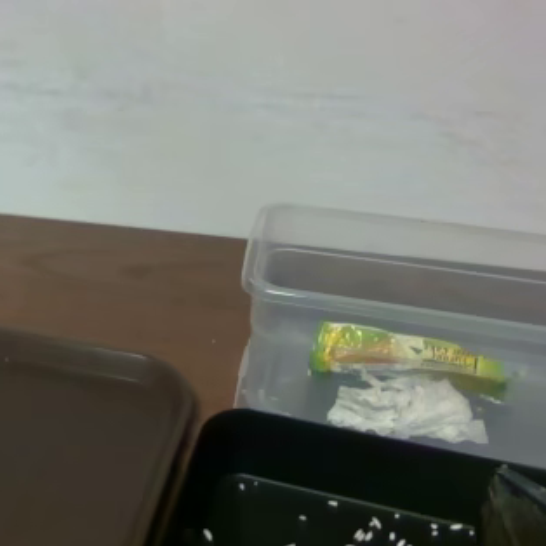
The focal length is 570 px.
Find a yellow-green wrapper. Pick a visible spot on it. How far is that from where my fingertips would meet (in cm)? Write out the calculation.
Where the fingertips would meet: at (191, 517), depth ≈ 9.5 cm
Yellow-green wrapper: at (355, 346), depth ≈ 36.5 cm
Forward = object depth − fingertip depth = 36.5 − 9.5 = 27.0 cm
Right of the fingertips ≈ 10.5 cm
Down from the fingertips ≈ -1.1 cm
Distance = √(forward² + right² + down²) = √(27.0² + 10.5² + (-1.1)²) = 29.0 cm
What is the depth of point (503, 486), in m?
0.09
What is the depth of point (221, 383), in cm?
39.4
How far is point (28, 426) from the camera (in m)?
0.35
